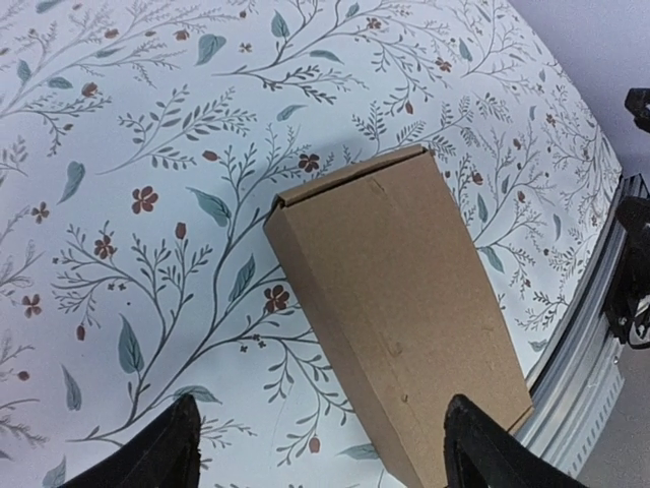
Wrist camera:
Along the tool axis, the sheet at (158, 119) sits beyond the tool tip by 14.5 cm.
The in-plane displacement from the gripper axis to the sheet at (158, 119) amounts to 10.4 cm to the left and 7.4 cm up.
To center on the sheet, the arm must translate left.
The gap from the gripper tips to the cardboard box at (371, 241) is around 9.0 cm.
